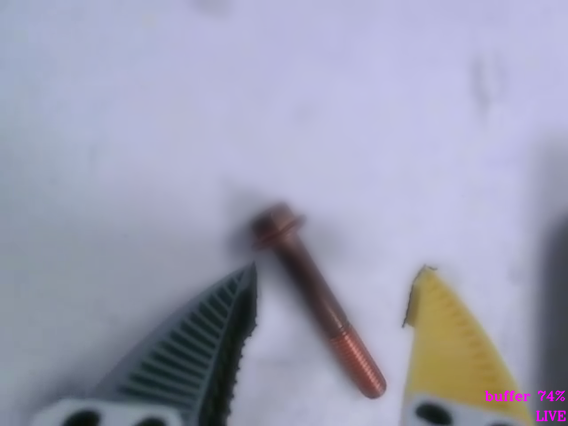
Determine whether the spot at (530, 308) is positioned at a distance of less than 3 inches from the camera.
No.

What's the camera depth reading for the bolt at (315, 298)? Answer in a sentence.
The depth of the bolt at (315, 298) is 5.2 inches.

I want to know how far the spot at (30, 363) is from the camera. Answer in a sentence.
The distance from the camera to the spot at (30, 363) is 4.8 inches.

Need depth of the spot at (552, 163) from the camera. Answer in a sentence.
By my estimate, the spot at (552, 163) is 6.6 inches from the camera.

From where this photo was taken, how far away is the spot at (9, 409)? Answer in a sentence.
The distance from the camera to the spot at (9, 409) is 4.7 inches.

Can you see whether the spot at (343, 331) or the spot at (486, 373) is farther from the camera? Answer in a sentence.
Seen from the camera, of the spot at (343, 331) and the spot at (486, 373) the further one is the spot at (343, 331).

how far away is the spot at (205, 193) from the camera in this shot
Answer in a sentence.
Looking through the camera, the spot at (205, 193) is about 5.4 inches away.

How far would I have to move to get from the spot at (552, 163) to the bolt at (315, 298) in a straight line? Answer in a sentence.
The real-world distance between the spot at (552, 163) and the bolt at (315, 298) is approximately 4.7 inches.

